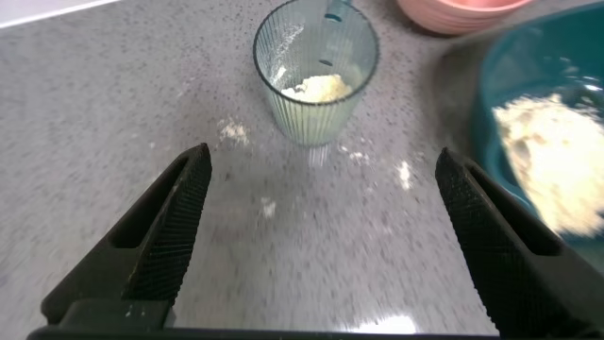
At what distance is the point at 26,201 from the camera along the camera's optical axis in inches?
11.44

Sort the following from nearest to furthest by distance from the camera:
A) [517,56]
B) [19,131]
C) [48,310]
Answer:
[48,310] < [517,56] < [19,131]

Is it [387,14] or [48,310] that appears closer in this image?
[48,310]

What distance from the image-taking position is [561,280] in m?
0.067

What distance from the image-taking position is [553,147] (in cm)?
26.7

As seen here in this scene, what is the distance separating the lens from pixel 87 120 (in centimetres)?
31.1

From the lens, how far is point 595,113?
0.962 ft

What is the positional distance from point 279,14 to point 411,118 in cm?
16.4

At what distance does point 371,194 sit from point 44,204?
312 millimetres

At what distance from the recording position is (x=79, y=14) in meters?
0.343

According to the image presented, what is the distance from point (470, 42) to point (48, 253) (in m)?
0.470

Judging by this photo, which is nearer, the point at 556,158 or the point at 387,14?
the point at 556,158

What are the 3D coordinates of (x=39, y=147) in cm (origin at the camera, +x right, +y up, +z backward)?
(-25.9, 2.1, -30.4)

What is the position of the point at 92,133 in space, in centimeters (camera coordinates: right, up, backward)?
(-20.7, 3.6, -30.7)

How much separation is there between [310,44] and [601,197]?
0.291 m

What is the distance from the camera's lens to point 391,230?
278 mm

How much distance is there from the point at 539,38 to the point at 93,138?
0.414 metres

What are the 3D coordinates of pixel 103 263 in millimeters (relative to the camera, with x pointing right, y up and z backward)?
(-45, -22, -70)

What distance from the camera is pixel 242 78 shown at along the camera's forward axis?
1.048 ft

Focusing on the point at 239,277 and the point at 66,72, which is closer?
the point at 239,277

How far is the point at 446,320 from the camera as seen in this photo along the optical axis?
259 millimetres

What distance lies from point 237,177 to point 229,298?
0.359ft

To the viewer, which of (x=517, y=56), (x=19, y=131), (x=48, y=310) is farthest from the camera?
(x=19, y=131)
